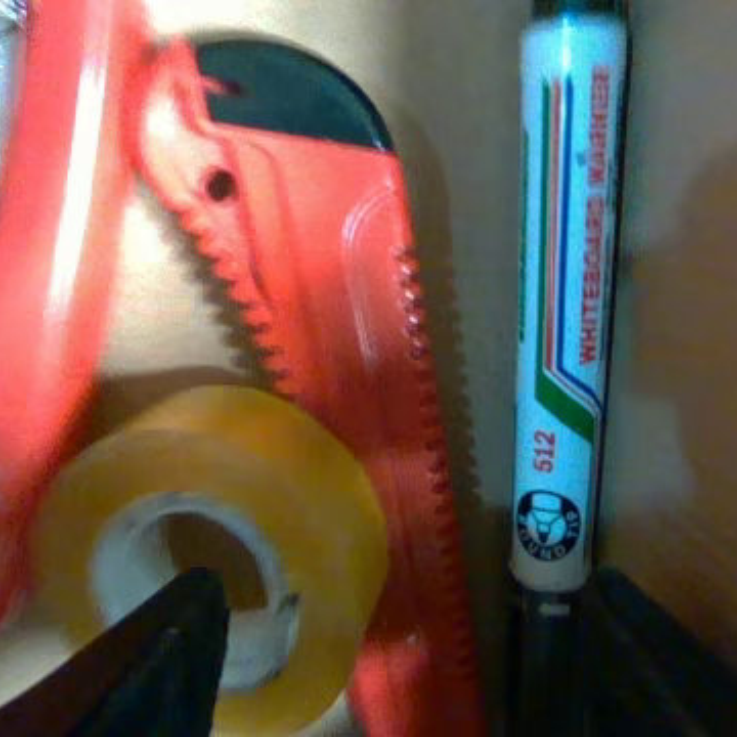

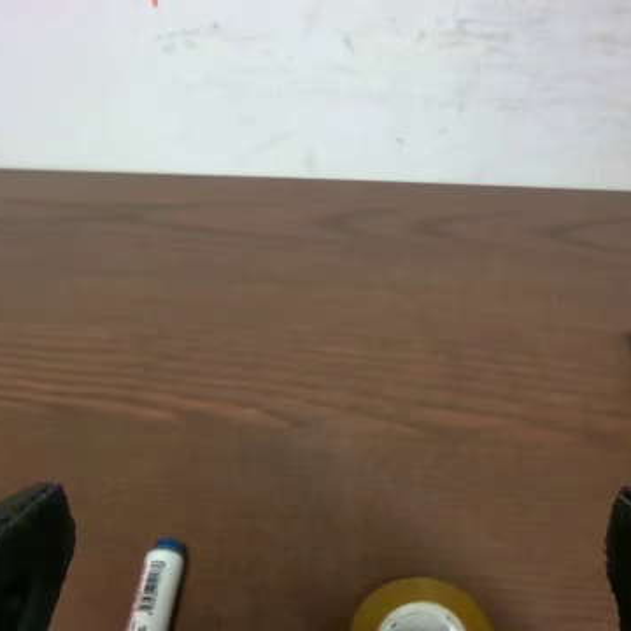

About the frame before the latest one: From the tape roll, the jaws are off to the right as seen in the photo.
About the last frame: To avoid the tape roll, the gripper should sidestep left.
